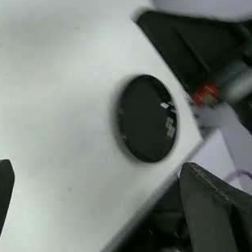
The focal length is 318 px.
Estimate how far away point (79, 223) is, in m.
0.438
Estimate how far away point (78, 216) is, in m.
0.439
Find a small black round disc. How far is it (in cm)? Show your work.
Pixel: (146, 128)
Edge pixels: (146, 75), (146, 162)
Span in the image = 162 − 75 = 87 px
Actual span ≈ 14.9 cm
Depth = focal length × actual span / span in the image = 318 × 14.9 / 87 = 54.5 cm
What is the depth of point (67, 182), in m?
0.432
